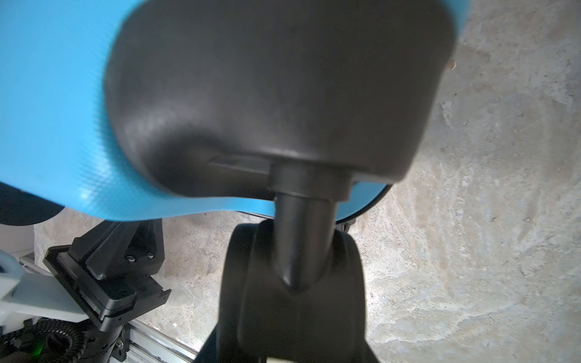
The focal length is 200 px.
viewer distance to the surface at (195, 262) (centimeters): 32.2
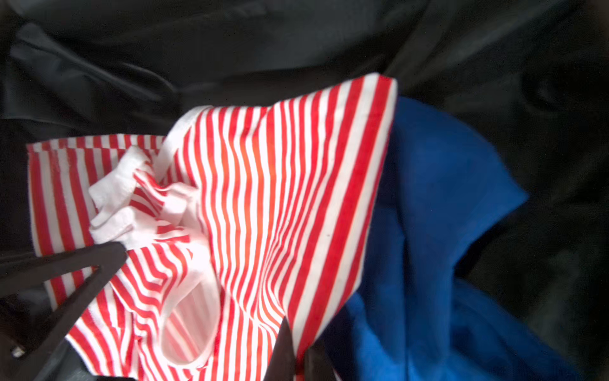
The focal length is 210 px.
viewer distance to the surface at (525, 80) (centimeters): 8.7
